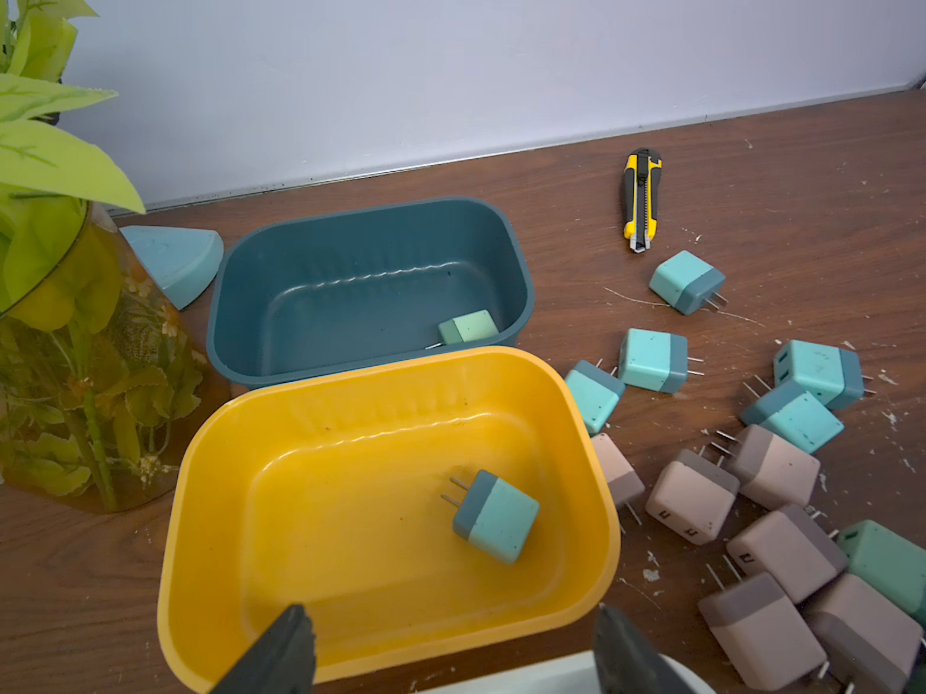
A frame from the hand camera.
1. Compute the distance from the fingertips to the teal plug. Use a full sentence.
The teal plug sits 16 centimetres from the gripper's fingertips.
2. Compute the distance from the fingertips to the yellow box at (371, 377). Use a full sentence.
The yellow box sits 20 centimetres from the gripper's fingertips.
